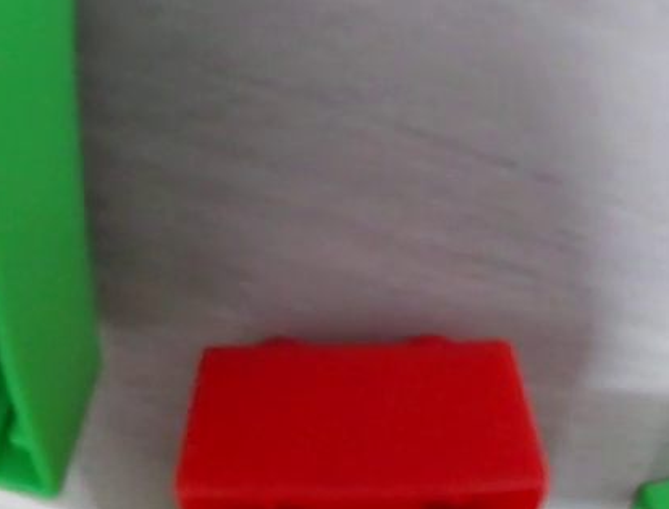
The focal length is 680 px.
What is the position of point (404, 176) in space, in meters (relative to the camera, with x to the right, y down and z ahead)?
(0.007, -0.007, 0.063)

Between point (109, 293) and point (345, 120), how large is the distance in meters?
0.031

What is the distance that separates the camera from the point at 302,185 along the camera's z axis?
0.063 metres

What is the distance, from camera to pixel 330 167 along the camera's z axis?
0.062 m

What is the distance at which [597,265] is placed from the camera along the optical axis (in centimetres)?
6.9

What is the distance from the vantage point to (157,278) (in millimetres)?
69

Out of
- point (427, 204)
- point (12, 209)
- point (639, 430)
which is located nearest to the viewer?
point (12, 209)

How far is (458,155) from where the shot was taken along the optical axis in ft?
0.203

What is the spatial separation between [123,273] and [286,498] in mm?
30

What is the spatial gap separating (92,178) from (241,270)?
0.018 metres

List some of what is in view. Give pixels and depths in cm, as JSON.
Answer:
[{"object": "small red studded plastic brick", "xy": [357, 501], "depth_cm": 5.2}]

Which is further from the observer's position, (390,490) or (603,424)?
(603,424)

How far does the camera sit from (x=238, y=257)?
6.8cm

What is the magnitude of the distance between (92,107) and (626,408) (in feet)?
0.240

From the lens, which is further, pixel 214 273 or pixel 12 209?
pixel 214 273

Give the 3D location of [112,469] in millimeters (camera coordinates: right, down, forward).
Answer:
(-30, 30, 87)

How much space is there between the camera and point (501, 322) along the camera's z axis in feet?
0.240

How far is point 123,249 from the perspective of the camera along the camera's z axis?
0.067 metres
